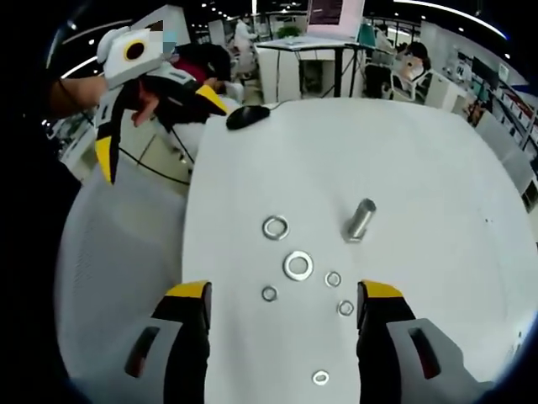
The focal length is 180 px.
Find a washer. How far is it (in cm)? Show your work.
Location: (298, 254)
Endpoints: (283, 265), (313, 265)
Size in pixels = 313 - 283 = 30 px
Real size ≈ 3.4 cm
Distance from the camera = focal length · real size / size in pixels = 180 · 3.4 / 30 = 20.4 cm
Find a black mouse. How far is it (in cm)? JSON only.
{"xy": [244, 117], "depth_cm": 35.9}
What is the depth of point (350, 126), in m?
0.339
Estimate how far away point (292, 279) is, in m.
0.188
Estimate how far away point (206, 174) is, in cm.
29.6
